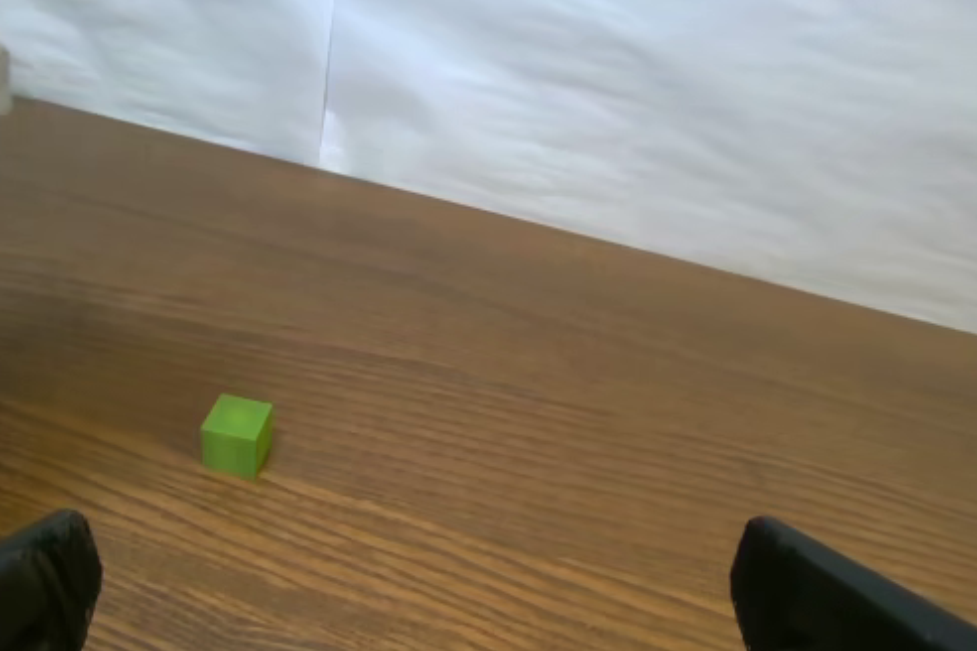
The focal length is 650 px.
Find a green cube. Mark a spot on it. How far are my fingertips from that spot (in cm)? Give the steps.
Where the fingertips would meet: pixel (414, 551), depth ≈ 9.9 cm
Green cube: pixel (241, 417), depth ≈ 31.5 cm
Forward = object depth − fingertip depth = 31.5 − 9.9 = 21.6 cm
Right of the fingertips ≈ -8.3 cm
Down from the fingertips ≈ 0.1 cm
Distance = √(forward² + right² + down²) = √(21.6² + (-8.3)² + 0.1²) = 23.1 cm
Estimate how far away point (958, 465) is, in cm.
41.6
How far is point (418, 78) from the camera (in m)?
0.578
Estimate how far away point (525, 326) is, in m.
0.467
